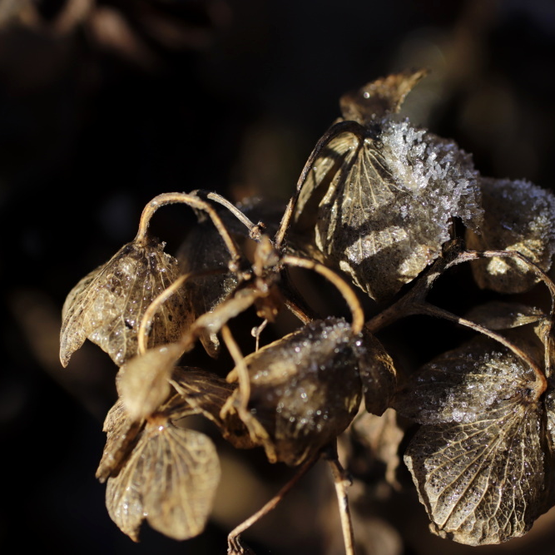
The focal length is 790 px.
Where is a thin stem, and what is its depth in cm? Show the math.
Pixel: (493, 335)
Edges: (419, 304), (546, 377)
Span in pixels = √((546 − 419)² + (377 − 304)²) = 146 px
Physical span ≈ 1.4 cm
Distance from the camera = focal length × physical span / span in pixels = 790 × 1.4 / 146 = 7.6 cm
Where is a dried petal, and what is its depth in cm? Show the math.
Pixel: (486, 443)
Edges: (469, 342), (499, 542)
Span in pixels = √((499 − 469)² + (542 − 342)²) = 202 px
Physical span ≈ 1.9 cm
Distance from the camera = focal length × physical span / span in pixels = 790 × 1.9 / 202 = 7.4 cm
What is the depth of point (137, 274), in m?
0.074
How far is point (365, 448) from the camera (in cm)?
9.3
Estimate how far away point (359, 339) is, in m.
0.069
